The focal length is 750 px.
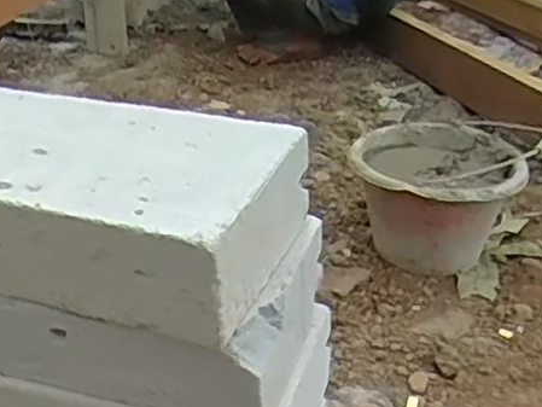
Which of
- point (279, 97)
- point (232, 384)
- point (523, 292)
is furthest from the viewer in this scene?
point (279, 97)

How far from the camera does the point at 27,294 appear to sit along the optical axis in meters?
0.632

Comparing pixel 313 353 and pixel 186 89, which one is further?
pixel 186 89

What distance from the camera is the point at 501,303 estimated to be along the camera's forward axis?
1.274 metres

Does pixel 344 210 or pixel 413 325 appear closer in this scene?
pixel 413 325

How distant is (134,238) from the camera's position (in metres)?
0.547

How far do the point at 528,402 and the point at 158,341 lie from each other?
685mm

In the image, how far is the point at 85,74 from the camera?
8.204 ft

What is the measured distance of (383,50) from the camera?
94.66 inches

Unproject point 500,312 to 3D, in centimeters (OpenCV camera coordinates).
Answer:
(37.8, 17.9, 125.6)

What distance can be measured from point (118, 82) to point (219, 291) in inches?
75.96

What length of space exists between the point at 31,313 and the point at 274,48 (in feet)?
6.384

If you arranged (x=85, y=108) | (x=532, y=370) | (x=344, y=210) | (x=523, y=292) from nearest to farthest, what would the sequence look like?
(x=85, y=108)
(x=532, y=370)
(x=523, y=292)
(x=344, y=210)

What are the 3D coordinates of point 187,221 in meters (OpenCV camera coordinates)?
(-0.061, 0.013, 0.545)

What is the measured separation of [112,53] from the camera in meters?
2.658

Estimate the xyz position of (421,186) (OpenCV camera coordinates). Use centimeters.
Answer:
(24.6, -2.8, 123.7)

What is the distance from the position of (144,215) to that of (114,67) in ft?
6.849

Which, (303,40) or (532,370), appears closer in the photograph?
(532,370)

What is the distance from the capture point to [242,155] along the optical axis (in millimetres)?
642

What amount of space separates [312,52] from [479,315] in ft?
4.630

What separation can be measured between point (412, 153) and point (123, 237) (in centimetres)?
92.4

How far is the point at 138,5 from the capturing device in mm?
2822

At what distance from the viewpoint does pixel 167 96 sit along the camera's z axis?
2.177 metres
